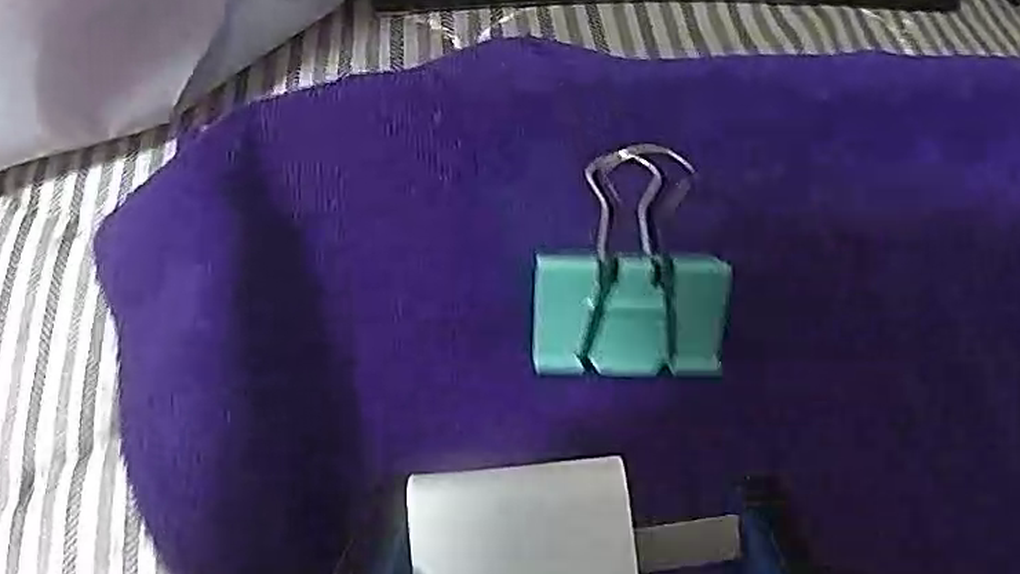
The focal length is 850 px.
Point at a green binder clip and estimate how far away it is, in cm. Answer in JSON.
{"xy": [647, 311], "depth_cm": 18.1}
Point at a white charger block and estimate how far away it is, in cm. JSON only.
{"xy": [524, 560], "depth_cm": 9.9}
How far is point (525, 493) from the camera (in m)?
0.103
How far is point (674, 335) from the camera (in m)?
0.183
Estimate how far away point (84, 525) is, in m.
0.165
